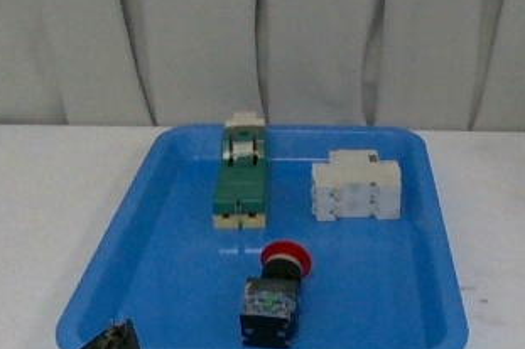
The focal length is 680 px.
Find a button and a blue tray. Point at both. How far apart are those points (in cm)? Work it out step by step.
Button: pixel (274, 297), depth: about 46.2 cm
Blue tray: pixel (390, 316), depth: about 49.7 cm
Gap in the image plane: about 8.5 cm
Depth gap = 49.7 - 46.2 = 3.5 cm
Total distance = sqrt(gap in the image plane^2 + depth gap^2) = sqrt(8.5^2 + 3.5^2) = 9.2 cm
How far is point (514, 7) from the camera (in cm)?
66.2
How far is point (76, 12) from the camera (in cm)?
66.2
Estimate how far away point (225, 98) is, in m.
0.721
